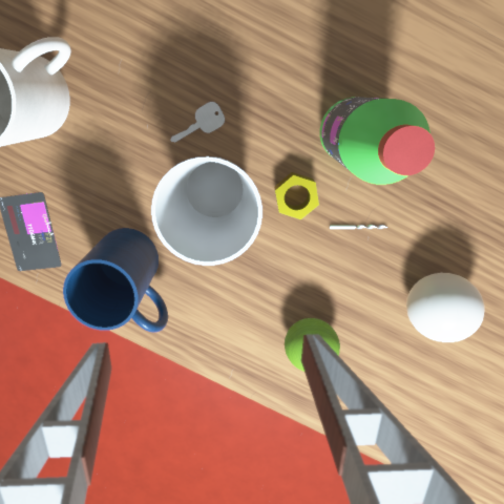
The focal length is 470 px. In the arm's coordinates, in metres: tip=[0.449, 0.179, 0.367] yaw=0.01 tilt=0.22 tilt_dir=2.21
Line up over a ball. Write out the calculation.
Ball: pixel (308, 329)
Going straight down, the gripper lands at: (235, 170)
Gap right in the image ≈ 0.070 m
Gap up in the image ≈ -0.166 m
Image right, in the arm's axes = (cos(yaw), sin(yaw)) = (cos(0.01), sin(0.01)) = (1.000, 0.010)
Image up, in the arm's axes = (-sin(yaw), cos(yaw)) = (-0.010, 1.000)
Move = gap right × image right + gap up × image up = 0.070 × (1.000, 0.010) + (-0.166) × (-0.010, 1.000) = (0.072, -0.165) m
New position = tip + move = (0.449, 0.179) + (0.072, -0.165) = (0.521, 0.014) m
Length of the move = √(0.072² + (-0.165)²) = 0.180 m
Lined up already (within 0.02 m)? 0.180 ≥ 0.02, so no
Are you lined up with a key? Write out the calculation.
Key: pixel (204, 120)
Going straight down, the gripper lands at: (235, 170)
Gap right in the image ≈ -0.032 m
Gap up in the image ≈ 0.039 m
Image right, in the arm's axes = (cos(yaw), sin(yaw)) = (cos(0.01), sin(0.01)) = (1.000, 0.010)
Image up, in the arm's axes = (-sin(yaw), cos(yaw)) = (-0.010, 1.000)
Move = gap right × image right + gap up × image up = -0.032 × (1.000, 0.010) + 0.039 × (-0.010, 1.000) = (-0.032, 0.039) m
New position = tip + move = (0.449, 0.179) + (-0.032, 0.039) = (0.417, 0.218) m
Length of the move = √((-0.032)² + 0.039²) = 0.050 m
Lined up (within 0.02 m)? 0.050 ≥ 0.02, so no
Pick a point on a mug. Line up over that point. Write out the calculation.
Mug: pixel (109, 288)
Going straight down, the gripper lands at: (235, 170)
Gap right in the image ≈ -0.137 m
Gap up in the image ≈ -0.131 m
Image right, in the arm's axes = (cos(yaw), sin(yaw)) = (cos(0.01), sin(0.01)) = (1.000, 0.010)
Image up, in the arm's axes = (-sin(yaw), cos(yaw)) = (-0.010, 1.000)
Move = gap right × image right + gap up × image up = -0.137 × (1.000, 0.010) + (-0.131) × (-0.010, 1.000) = (-0.136, -0.132) m
New position = tip + move = (0.449, 0.179) + (-0.136, -0.132) = (0.313, 0.047) m
Length of the move = √((-0.136)² + (-0.132)²) = 0.190 m
Lined up already (within 0.02 m)? 0.190 ≥ 0.02, so no
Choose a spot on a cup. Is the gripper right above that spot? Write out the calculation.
Cup: pixel (207, 211)
Going straight down, the gripper lands at: (235, 170)
Gap right in the image ≈ -0.032 m
Gap up in the image ≈ -0.052 m
Image right, in the arm's axes = (cos(yaw), sin(yaw)) = (cos(0.01), sin(0.01)) = (1.000, 0.010)
Image up, in the arm's axes = (-sin(yaw), cos(yaw)) = (-0.010, 1.000)
Move = gap right × image right + gap up × image up = -0.032 × (1.000, 0.010) + (-0.052) × (-0.010, 1.000) = (-0.031, -0.052) m
New position = tip + move = (0.449, 0.179) + (-0.031, -0.052) = (0.418, 0.127) m
Length of the move = √((-0.031)² + (-0.052)²) = 0.061 m
Lined up (within 0.02 m)? 0.061 ≥ 0.02, so no
